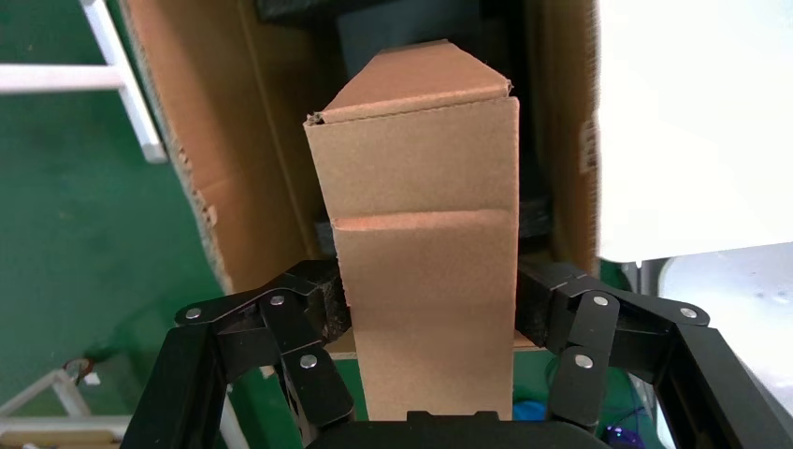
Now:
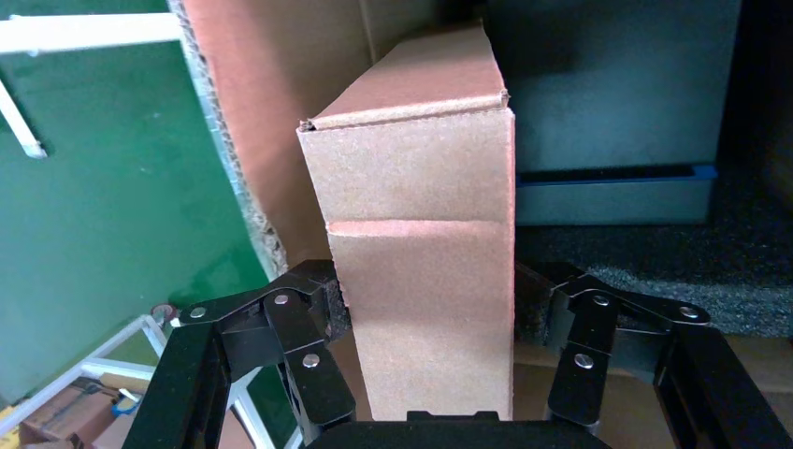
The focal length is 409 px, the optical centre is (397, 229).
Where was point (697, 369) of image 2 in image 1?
on the gripper
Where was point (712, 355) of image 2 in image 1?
on the gripper
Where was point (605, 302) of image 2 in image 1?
on the gripper
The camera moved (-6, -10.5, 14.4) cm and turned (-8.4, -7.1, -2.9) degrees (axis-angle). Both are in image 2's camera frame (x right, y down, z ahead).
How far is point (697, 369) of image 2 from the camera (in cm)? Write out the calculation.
Same point in image 1: it moves with the camera, so can't triangulate
Depth by eye ≈ 9.1 cm
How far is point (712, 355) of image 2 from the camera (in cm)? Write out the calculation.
Same point in image 1: it moves with the camera, so can't triangulate
Depth by eye ≈ 9.5 cm
